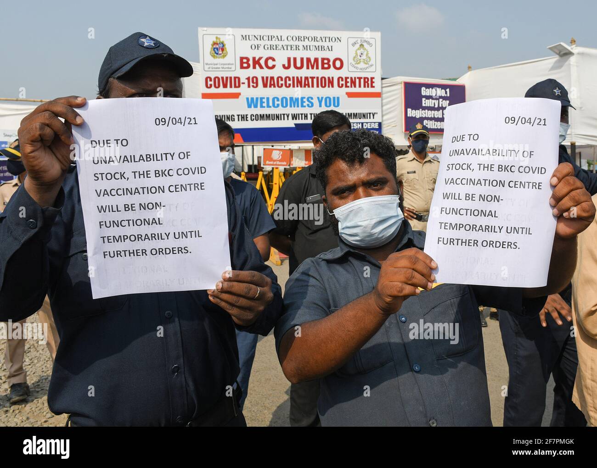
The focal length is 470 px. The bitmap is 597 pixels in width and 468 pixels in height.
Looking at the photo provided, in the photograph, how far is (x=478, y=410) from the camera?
1577 mm

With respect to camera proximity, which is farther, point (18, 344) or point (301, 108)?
point (301, 108)

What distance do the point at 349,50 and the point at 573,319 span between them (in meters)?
8.96

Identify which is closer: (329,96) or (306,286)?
(306,286)

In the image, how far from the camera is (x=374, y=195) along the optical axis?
179 cm

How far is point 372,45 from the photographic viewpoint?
10039 millimetres

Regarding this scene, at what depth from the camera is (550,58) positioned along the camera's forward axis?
972 cm

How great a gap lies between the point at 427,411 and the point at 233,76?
9.12m

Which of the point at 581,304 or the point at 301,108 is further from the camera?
the point at 301,108

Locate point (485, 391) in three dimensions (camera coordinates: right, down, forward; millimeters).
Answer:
(650, 550, 1623)

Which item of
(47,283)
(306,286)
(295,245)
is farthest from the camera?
(295,245)

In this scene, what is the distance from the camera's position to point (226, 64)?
31.2ft

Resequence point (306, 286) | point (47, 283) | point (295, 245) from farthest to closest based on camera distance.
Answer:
point (295, 245) → point (306, 286) → point (47, 283)

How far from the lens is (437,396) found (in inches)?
60.4

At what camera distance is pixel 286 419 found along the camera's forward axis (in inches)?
154

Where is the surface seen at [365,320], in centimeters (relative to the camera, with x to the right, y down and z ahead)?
(20, 26, 141)

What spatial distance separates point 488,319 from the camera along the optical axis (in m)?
6.26

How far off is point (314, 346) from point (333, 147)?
807mm

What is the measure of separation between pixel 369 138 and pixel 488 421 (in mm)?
1133

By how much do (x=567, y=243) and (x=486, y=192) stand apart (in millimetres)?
340

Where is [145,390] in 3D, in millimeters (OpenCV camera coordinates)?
(-509, 520, 1548)

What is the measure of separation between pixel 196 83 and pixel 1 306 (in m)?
8.97

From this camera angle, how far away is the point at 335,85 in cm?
999
